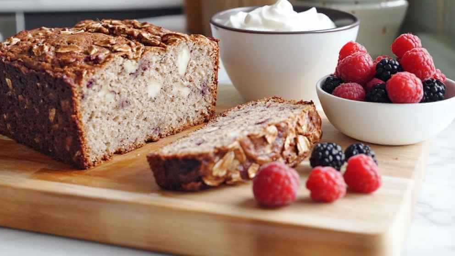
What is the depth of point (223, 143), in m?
0.78
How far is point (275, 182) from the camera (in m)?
0.73
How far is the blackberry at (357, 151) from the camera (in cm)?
78.9
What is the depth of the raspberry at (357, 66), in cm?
84.2
